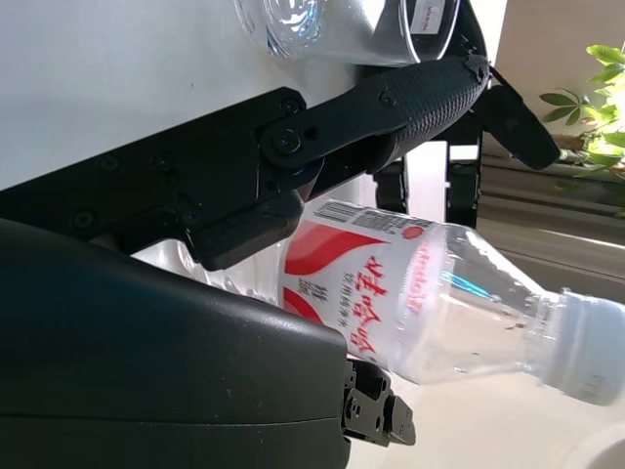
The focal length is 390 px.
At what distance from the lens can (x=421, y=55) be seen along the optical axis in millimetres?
188

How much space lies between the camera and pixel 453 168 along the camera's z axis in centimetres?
28.3

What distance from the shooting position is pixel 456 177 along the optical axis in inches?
11.26

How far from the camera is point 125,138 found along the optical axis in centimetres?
15.6

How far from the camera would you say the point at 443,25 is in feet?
0.598

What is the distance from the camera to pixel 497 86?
0.658 ft
